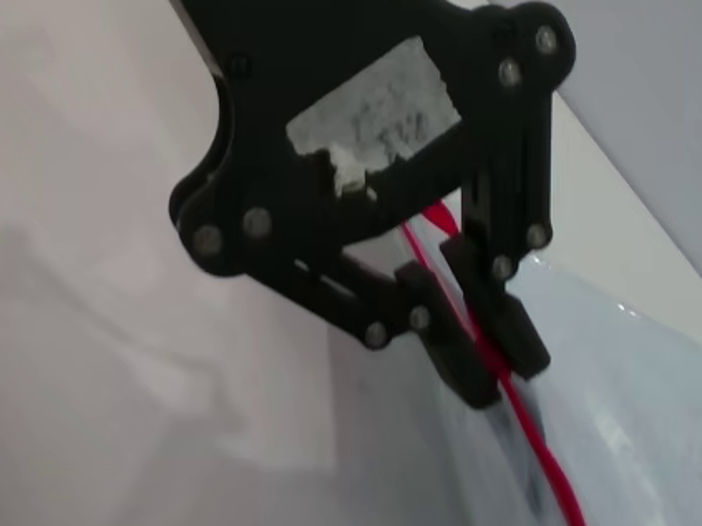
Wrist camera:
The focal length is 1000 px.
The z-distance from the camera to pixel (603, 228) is 18 inches.
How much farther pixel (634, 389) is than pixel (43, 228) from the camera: 3 inches.
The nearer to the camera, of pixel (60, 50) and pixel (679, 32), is pixel (60, 50).
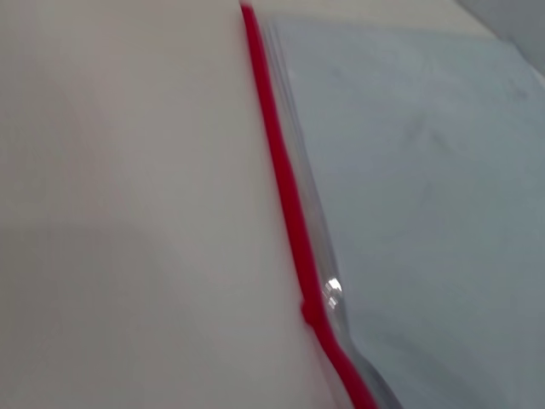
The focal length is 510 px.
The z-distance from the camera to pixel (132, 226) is 8 inches.
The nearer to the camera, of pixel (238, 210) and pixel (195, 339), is pixel (195, 339).
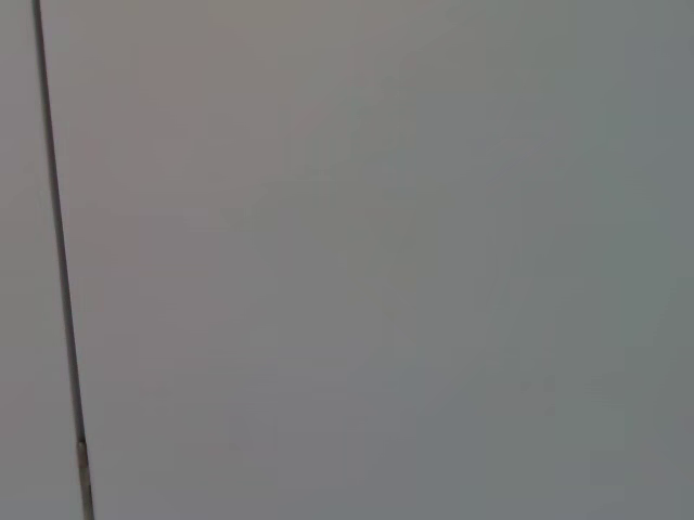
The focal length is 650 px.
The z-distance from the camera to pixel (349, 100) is 11 inches.
